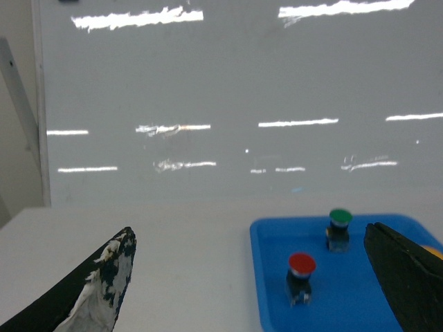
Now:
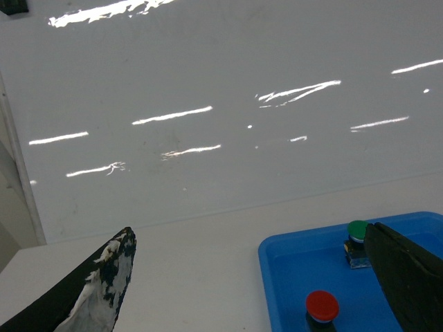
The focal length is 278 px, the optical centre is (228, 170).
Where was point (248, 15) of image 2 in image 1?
[265, 32]
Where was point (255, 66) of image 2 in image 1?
[266, 75]
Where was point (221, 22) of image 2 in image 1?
[242, 34]
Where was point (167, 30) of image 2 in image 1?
[195, 34]
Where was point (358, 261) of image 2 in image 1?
[336, 244]
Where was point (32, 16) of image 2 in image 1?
[80, 5]
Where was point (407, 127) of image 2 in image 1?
[391, 147]
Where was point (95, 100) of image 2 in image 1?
[122, 84]
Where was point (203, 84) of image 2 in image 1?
[219, 83]
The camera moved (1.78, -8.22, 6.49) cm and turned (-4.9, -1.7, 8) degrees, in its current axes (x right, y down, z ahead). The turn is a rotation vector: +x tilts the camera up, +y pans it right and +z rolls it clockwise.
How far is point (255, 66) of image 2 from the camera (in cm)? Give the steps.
Same point in image 1: (266, 75)
Lens distortion: small
Without the rotation = (266, 75) rotated by (4.9, 1.7, -8) degrees = (260, 42)
Parallax in y = 42 − 66 = -24 px
Pixels from centre = 42 − 170 = -128 px
Depth = (focal length × move down − pixels from centre × move ahead) / parallax = (278 × (-8.22) − (-128) × 6.49) / (-24) = (-2285.16 − (-830.72)) / (-24) = -1454.44 / (-24) = 60.6 cm
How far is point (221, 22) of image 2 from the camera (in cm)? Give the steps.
Same point in image 1: (242, 34)
Lens distortion: small
Without the rotation = (242, 34) rotated by (4.9, 1.7, -8) degrees = (229, 2)
Parallax in y = 2 − 22 = -20 px
Pixels from centre = 2 − 170 = -168 px
Depth = (focal length × move down − pixels from centre × move ahead) / parallax = (278 × (-8.22) − (-168) × 6.49) / (-20) = (-2285.16 − (-1090.32)) / (-20) = -1194.84 / (-20) = 59.7 cm
